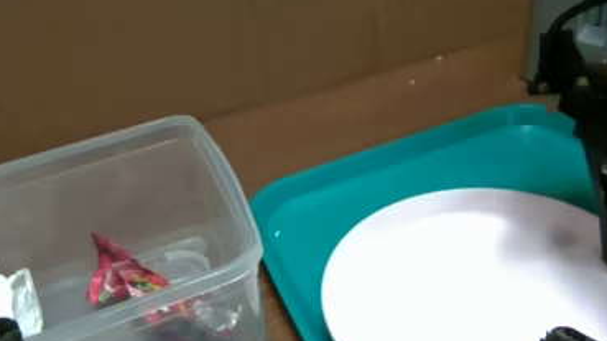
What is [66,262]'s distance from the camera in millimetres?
382

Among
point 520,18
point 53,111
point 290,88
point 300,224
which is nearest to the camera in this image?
point 300,224

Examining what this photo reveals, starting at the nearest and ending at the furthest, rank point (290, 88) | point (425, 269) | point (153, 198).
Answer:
point (425, 269)
point (153, 198)
point (290, 88)

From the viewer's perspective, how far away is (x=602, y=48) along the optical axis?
51.6cm

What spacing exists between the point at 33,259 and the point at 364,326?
23.6cm

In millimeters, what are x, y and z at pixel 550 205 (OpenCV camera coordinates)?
(162, 23, 358)

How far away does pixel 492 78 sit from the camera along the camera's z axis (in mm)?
603

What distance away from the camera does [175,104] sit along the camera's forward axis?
0.603 metres

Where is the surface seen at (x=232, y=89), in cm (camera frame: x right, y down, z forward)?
(-8.3, -9.4, 61.7)

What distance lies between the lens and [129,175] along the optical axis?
0.368 metres

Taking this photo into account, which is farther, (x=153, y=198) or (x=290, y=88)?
(x=290, y=88)

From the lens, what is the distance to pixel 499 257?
343mm

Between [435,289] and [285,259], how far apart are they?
0.352 feet

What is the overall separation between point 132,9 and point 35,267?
0.289m

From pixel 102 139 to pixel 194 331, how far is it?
18.1cm

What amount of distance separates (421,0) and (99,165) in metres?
0.451

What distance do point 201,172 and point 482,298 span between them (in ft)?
0.617

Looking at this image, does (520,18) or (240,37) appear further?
(520,18)

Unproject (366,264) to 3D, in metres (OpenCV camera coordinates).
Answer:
(0.041, 0.062, 0.358)

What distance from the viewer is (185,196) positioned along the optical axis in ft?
1.275

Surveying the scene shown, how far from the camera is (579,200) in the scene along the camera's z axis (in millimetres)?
388

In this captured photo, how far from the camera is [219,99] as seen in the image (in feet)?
2.026

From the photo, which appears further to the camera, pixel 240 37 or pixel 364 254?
pixel 240 37
